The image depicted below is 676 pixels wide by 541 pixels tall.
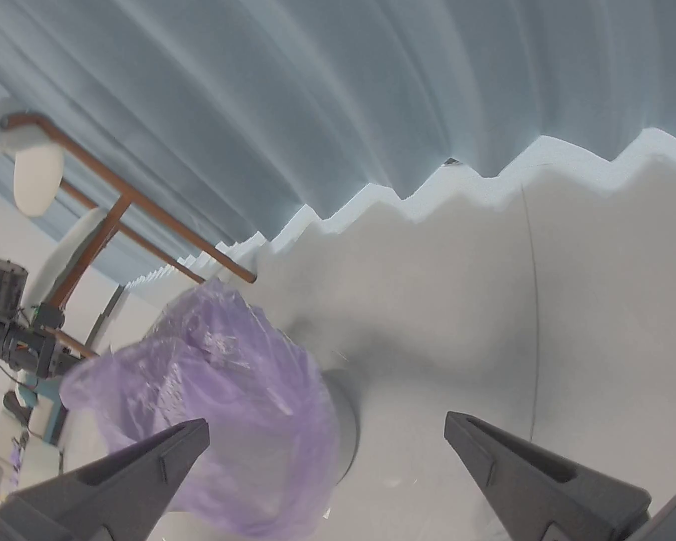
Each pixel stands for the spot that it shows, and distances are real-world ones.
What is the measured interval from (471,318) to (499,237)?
128 mm

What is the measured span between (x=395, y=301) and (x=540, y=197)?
272 millimetres

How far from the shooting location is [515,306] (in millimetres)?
271

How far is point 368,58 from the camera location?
0.32m

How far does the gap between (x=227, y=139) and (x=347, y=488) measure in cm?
69.7

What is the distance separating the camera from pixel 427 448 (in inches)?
9.36

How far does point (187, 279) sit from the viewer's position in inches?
41.64

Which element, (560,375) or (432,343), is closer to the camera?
(560,375)

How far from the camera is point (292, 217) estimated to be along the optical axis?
72.3 centimetres

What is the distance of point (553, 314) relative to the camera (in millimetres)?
238

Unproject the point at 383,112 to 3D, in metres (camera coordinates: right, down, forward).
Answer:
(0.072, -0.249, 0.374)

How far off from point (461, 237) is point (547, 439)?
0.29 meters

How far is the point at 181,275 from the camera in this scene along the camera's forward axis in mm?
1168

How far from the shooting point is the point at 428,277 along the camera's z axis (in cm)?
37.4

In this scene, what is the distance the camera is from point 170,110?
0.46 meters

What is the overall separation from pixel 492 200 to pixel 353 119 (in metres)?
0.25

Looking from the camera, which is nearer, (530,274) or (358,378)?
(530,274)

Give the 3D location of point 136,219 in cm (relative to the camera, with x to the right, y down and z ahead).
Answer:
(-83.2, -22.9, 90.4)

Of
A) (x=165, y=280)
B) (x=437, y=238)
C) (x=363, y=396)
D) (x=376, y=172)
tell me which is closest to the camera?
(x=363, y=396)

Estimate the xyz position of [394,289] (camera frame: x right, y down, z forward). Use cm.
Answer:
(8.8, 2.8, 39.9)

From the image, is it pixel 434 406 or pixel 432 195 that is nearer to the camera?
pixel 434 406

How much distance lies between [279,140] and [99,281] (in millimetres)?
3252

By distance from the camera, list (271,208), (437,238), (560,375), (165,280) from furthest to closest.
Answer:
(165,280) > (271,208) > (437,238) > (560,375)
